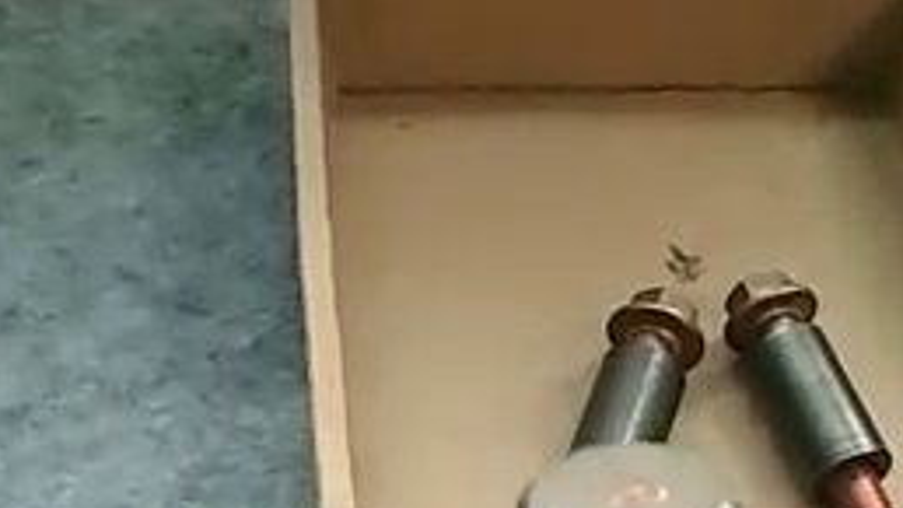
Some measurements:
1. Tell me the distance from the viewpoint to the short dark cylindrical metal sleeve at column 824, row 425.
31.0 cm
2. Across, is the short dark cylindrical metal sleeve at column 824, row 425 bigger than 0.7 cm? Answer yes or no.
yes
